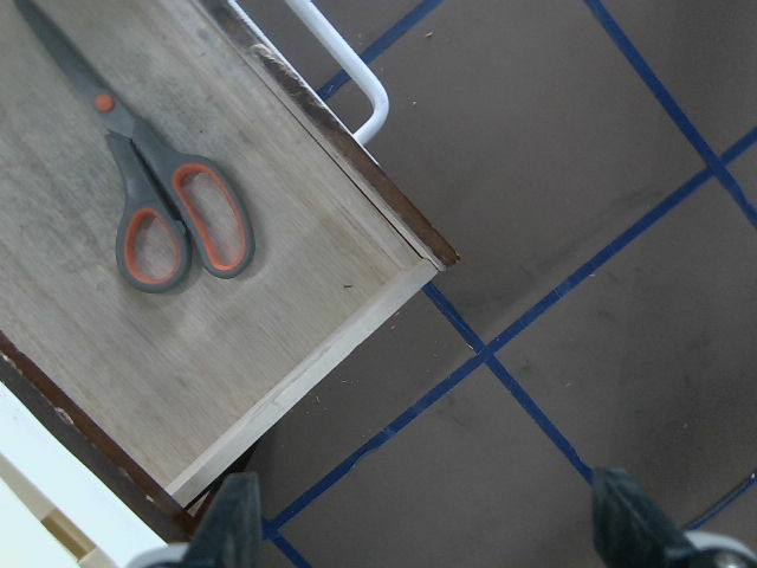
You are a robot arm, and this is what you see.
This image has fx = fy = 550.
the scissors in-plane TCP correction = 13.7 cm left and 10.4 cm up
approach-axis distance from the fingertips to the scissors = 15.5 cm
